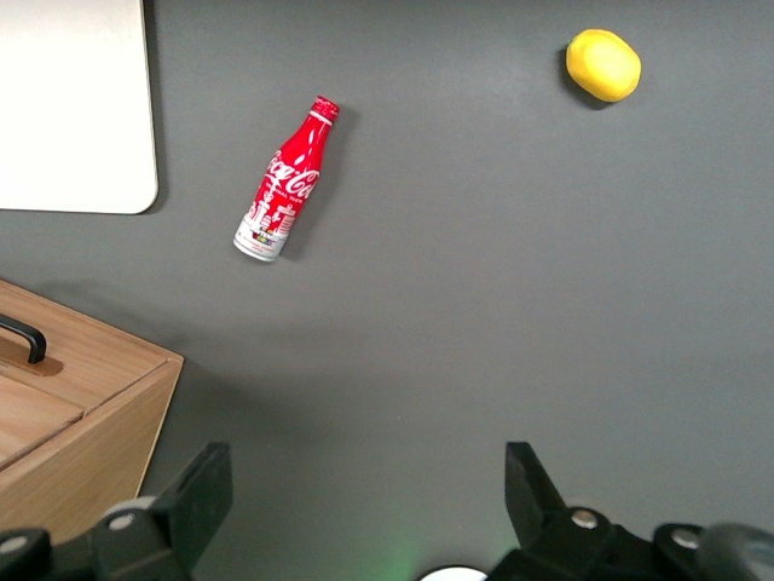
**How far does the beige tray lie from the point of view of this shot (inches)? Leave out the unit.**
21.0

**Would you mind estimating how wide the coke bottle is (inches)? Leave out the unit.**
2.0

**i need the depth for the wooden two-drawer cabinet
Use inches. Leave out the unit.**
16.7

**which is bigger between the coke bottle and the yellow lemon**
coke bottle

